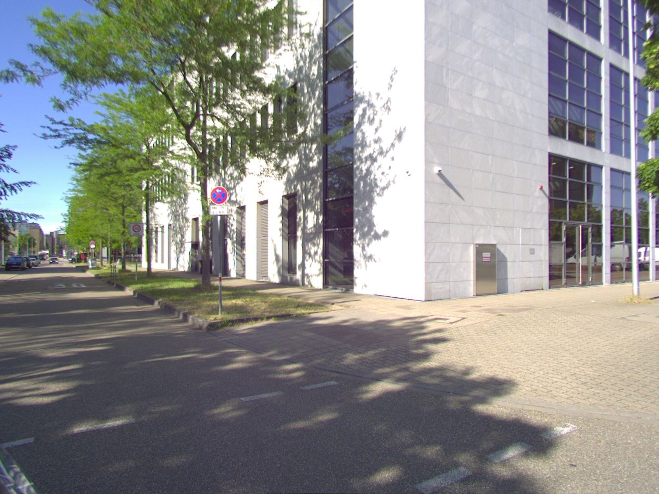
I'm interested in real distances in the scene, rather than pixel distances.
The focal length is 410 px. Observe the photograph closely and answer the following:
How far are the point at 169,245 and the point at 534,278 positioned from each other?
3403 cm

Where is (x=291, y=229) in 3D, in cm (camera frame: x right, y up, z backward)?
(-186, 83, -2021)

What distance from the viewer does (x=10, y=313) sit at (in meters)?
11.3

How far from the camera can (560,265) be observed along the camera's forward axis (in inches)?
657

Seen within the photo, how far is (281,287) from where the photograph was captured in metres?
18.8

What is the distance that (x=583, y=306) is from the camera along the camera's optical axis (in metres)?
10.4

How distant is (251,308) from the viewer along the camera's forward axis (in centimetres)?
1104

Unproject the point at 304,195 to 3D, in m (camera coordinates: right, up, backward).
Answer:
(-1.12, 2.23, -18.12)

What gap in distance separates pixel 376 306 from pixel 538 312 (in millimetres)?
3894

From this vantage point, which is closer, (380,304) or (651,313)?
(651,313)

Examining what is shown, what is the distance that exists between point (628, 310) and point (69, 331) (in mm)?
12585

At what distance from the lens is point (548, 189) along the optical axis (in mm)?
16108

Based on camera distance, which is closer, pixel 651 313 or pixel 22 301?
pixel 651 313

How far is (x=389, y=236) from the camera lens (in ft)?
44.5

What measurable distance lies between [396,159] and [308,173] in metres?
5.40

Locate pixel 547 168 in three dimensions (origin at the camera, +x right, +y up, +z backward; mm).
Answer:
(8437, 2949, -16158)

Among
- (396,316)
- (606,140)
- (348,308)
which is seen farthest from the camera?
(606,140)

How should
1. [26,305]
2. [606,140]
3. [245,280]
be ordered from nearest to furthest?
[26,305] < [606,140] < [245,280]

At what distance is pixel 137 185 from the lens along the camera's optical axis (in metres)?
21.6

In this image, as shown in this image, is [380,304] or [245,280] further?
[245,280]

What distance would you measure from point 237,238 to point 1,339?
684 inches

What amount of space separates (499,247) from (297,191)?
8.88m

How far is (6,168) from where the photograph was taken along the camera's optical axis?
2599 cm
